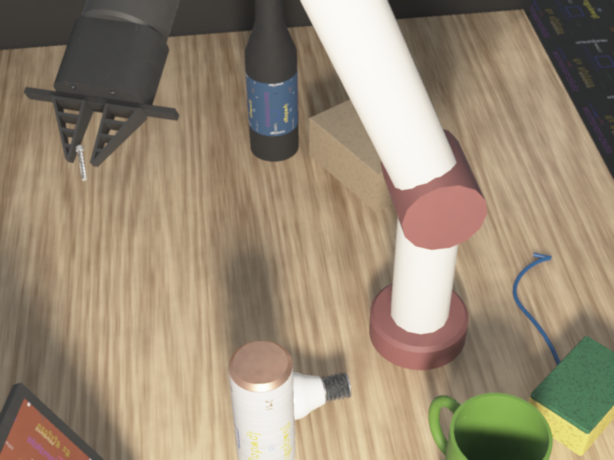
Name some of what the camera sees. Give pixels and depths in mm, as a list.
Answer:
- box (349, 153): 1133 mm
- can (262, 402): 810 mm

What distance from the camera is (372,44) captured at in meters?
0.72

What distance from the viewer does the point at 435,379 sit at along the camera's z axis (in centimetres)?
97.0

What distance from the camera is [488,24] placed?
142.2cm

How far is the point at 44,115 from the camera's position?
127.8 centimetres

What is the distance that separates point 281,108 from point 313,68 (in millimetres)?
212

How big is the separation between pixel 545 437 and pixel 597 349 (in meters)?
0.17

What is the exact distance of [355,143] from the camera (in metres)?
1.14

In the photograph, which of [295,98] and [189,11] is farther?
[189,11]

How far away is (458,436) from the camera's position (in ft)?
2.76

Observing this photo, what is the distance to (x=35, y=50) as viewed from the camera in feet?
4.54

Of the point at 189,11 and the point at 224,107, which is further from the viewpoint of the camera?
the point at 189,11

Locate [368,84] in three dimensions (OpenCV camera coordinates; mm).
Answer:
(46, -109, 751)

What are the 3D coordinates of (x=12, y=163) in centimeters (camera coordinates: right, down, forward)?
(-35.6, -8.0, 121.0)

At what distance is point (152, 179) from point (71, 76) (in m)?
0.41

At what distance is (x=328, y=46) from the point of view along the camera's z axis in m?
0.74

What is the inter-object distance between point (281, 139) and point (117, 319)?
0.30 m

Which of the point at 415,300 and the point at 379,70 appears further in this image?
the point at 415,300
